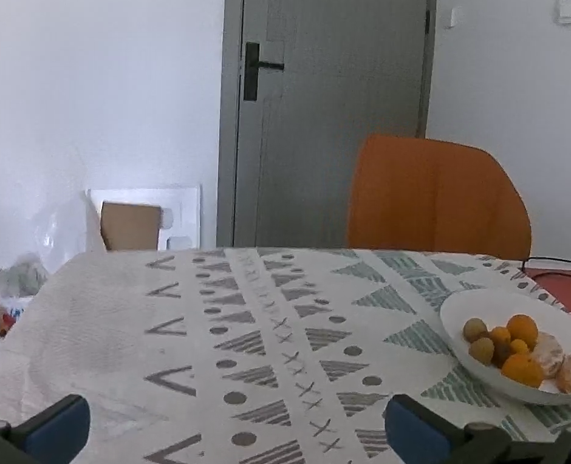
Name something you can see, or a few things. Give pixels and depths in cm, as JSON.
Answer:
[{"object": "white plate", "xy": [469, 304], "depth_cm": 49.1}, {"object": "grey door", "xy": [329, 56], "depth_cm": 176.7}, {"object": "orange chair", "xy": [436, 195], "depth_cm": 100.1}, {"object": "patterned tablecloth", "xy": [244, 347], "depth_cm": 42.1}]

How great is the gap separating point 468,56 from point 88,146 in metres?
1.55

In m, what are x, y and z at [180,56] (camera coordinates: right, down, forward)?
(-0.393, -0.700, 1.654)

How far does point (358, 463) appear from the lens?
0.964 feet

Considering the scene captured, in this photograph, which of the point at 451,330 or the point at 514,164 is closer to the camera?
the point at 451,330

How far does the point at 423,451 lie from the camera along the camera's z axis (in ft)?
0.35

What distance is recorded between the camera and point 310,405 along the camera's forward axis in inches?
13.93

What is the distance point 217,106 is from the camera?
174.8 cm

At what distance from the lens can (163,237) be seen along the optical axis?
1.83 m

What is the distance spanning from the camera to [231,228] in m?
1.91

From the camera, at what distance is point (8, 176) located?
1.63 metres

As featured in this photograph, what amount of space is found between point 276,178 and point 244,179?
0.432 feet

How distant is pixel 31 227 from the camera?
162.5 centimetres

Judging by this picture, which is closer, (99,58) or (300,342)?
(300,342)

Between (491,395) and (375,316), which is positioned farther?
(375,316)

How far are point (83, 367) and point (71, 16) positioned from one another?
5.404 ft

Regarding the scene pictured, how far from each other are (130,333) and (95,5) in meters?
1.59

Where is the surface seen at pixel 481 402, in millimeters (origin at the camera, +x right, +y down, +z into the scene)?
(185, 150, 368)
